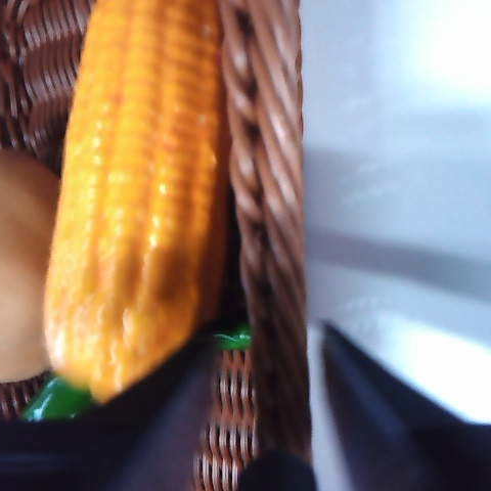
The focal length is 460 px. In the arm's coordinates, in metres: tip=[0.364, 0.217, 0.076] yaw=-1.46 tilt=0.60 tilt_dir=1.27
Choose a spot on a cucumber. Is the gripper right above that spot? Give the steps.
Cucumber: at (56, 401)
Going straight down, the gripper lands at: (351, 307)
Error right in the image ≈ -0.079 m
Error up in the image ≈ -0.029 m
Image right, in the arm's axes = (cos(yaw), sin(yaw)) = (cos(-1.46), sin(-1.46)) = (0.111, -0.994)
Image up, in the arm's axes = (-sin(yaw), cos(yaw)) = (0.994, 0.111)
Move = error right · image right + error up · image up = -0.079 · (0.111, -0.994) + (-0.029) · (0.994, 0.111) = (-0.038, 0.075) m
Goal = tip + move = (0.364, 0.217) + (-0.038, 0.075) = (0.326, 0.292) m
Length of the move = √((-0.038)² + 0.075²) = 0.084 m
Lined up (within 0.02 m)? 0.084 ≥ 0.02, so no
